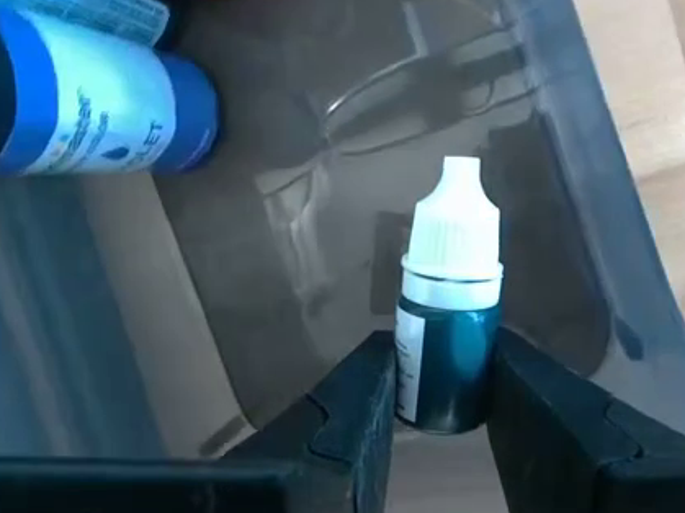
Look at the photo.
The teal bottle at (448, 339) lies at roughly 3.5 inches from the camera.
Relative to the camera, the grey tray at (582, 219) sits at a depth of 5.3 inches.
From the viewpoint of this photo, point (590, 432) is 2.4 inches away.
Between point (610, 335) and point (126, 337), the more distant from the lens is point (126, 337).
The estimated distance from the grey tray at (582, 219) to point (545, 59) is 1.7 inches.
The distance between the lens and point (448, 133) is 5.6 inches.
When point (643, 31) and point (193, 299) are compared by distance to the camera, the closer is point (643, 31).
